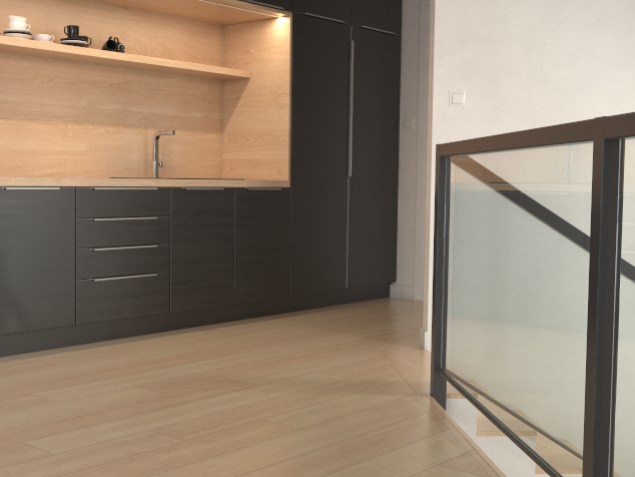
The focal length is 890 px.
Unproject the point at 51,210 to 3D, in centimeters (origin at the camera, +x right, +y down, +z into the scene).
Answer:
(-129, -13, 425)

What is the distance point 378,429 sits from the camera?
3.08 metres

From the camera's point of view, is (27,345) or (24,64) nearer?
(27,345)

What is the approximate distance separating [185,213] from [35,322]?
1.09m

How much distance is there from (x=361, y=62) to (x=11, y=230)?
2.90m

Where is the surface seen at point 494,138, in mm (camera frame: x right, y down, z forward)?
(545, -309, 2776)

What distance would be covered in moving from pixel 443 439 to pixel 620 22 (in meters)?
2.58

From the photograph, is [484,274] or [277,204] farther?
[277,204]

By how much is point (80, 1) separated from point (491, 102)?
2.38 meters

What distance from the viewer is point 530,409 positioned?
2.50 meters

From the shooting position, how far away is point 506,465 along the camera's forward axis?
3.67 m

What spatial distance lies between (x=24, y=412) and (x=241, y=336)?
1.78m

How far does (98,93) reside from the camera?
514 cm

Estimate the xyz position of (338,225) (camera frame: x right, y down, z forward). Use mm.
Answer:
(137, -85, 6002)

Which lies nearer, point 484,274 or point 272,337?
point 484,274

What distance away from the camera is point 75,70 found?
5.00 m

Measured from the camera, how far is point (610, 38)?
4.53m

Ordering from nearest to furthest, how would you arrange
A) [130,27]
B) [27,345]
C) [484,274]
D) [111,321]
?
[484,274] < [27,345] < [111,321] < [130,27]

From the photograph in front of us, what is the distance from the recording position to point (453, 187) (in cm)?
336

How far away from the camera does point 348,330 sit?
16.7 ft

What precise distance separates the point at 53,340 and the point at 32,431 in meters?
1.46

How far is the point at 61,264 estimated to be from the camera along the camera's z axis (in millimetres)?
4310

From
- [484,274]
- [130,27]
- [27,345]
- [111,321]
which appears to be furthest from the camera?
[130,27]
